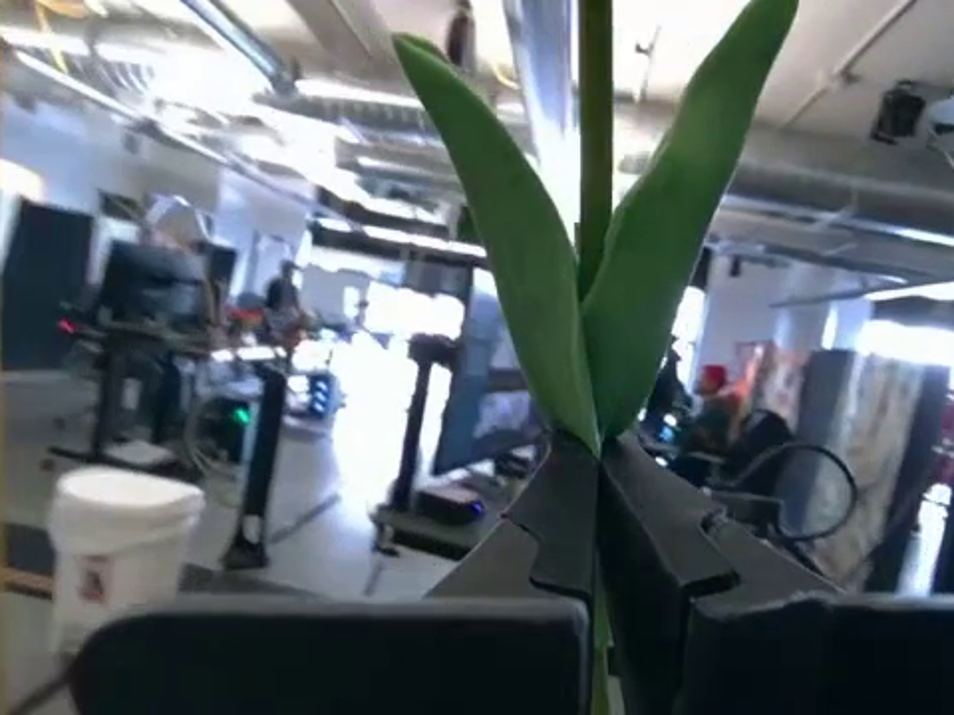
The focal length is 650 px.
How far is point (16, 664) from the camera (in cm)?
214.2
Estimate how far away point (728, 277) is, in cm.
562.6
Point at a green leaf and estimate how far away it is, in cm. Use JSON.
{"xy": [658, 227], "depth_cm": 10.0}
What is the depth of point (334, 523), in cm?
391.9
